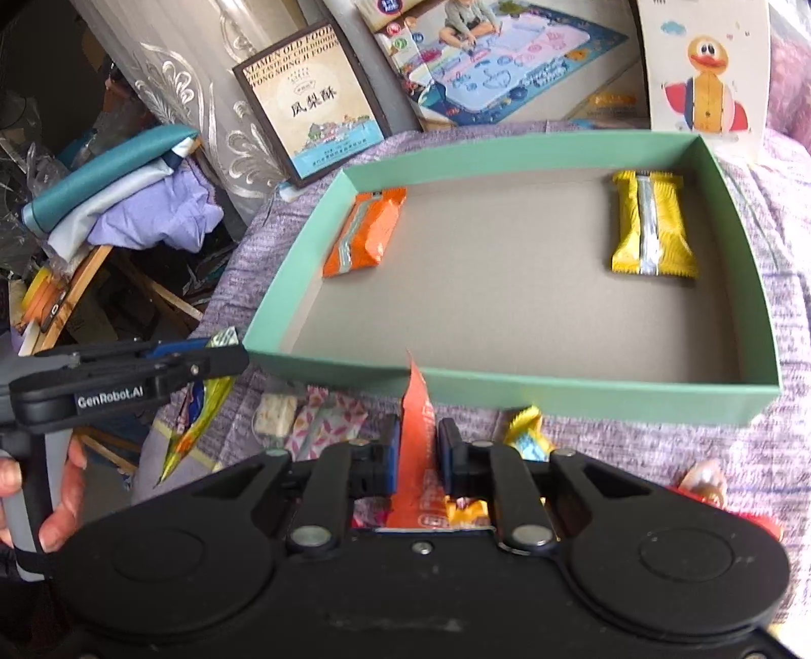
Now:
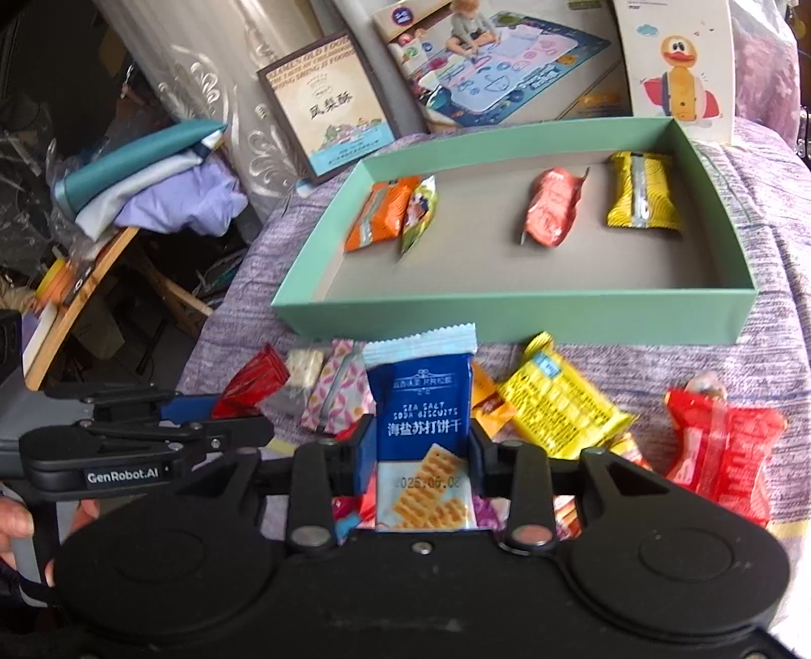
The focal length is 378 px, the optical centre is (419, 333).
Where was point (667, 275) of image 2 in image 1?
[679, 339]
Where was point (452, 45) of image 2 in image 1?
[447, 36]
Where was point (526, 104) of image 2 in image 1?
[530, 103]
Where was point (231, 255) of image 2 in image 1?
[221, 250]
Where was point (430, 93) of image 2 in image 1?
[421, 88]
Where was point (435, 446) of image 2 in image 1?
hidden
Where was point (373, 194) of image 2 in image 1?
[355, 208]
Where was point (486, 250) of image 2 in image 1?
[476, 288]
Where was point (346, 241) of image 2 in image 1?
[325, 263]
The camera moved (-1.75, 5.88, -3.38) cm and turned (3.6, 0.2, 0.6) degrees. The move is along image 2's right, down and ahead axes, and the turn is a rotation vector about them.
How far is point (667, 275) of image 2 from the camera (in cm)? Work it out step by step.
Same point in image 1: (679, 339)
Lens distortion: too large to triangulate
Depth: about 24.8 cm
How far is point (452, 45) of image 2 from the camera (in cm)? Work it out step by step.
Same point in image 1: (447, 36)
Lens distortion: too large to triangulate
Depth: about 39.8 cm
